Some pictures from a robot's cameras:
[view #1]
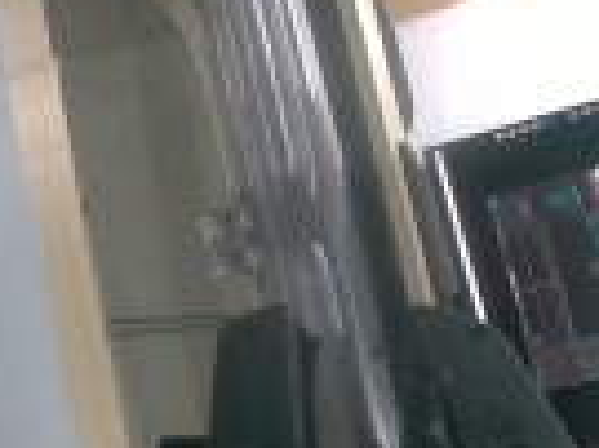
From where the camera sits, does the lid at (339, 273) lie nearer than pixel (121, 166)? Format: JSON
{"value": true}
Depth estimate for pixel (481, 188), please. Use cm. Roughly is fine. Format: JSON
{"value_cm": 179}
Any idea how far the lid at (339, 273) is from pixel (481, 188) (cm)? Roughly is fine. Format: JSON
{"value_cm": 173}
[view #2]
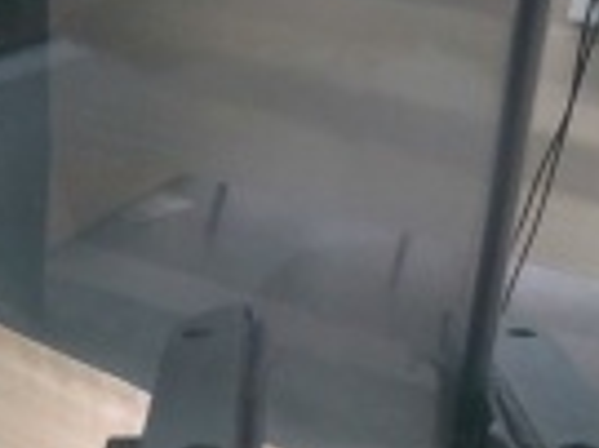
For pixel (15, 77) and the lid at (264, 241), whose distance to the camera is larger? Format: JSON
{"value": "pixel (15, 77)"}
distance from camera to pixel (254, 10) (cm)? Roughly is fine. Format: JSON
{"value_cm": 9}
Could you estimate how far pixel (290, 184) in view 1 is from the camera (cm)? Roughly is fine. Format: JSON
{"value_cm": 10}
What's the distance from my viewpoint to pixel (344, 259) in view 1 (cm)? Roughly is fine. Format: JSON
{"value_cm": 10}
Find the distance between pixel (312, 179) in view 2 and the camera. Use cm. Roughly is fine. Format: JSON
{"value_cm": 9}
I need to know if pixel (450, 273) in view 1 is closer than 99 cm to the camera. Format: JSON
{"value": false}
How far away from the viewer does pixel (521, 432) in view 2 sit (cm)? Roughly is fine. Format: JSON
{"value_cm": 8}
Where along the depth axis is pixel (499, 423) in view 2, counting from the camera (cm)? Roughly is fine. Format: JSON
{"value_cm": 8}
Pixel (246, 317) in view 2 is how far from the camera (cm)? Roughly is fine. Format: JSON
{"value_cm": 10}
